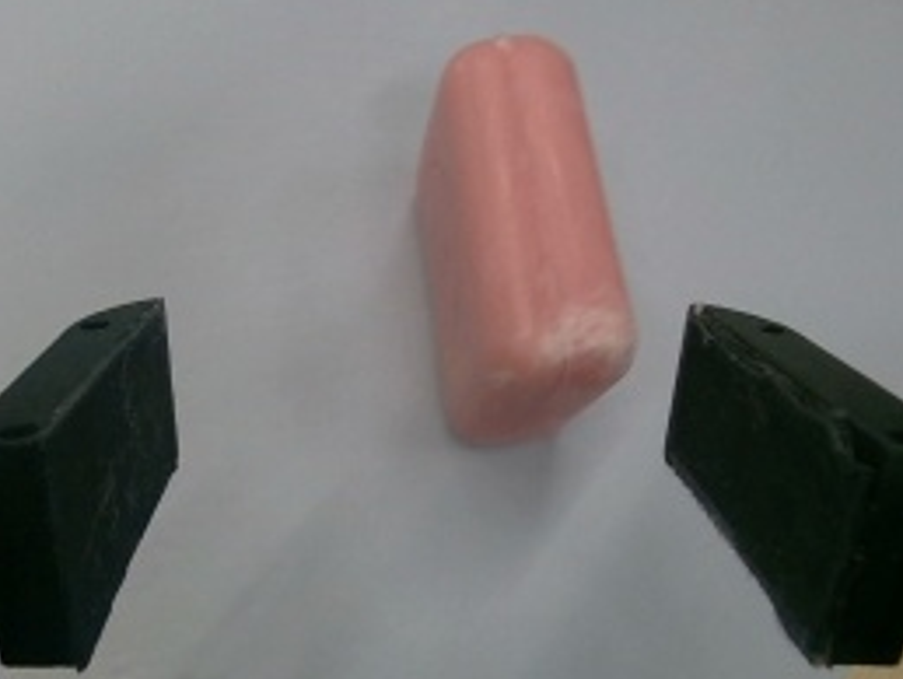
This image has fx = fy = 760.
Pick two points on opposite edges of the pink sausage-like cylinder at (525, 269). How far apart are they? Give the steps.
True size ≈ 8.4 cm
Edge pixels: (494, 41), (548, 433)
Size in pixels = sqrt((548 - 494)^2 + (433 - 41)^2) = 396 px
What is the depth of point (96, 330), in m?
0.098
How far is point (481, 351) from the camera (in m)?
0.143
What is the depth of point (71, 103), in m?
0.208
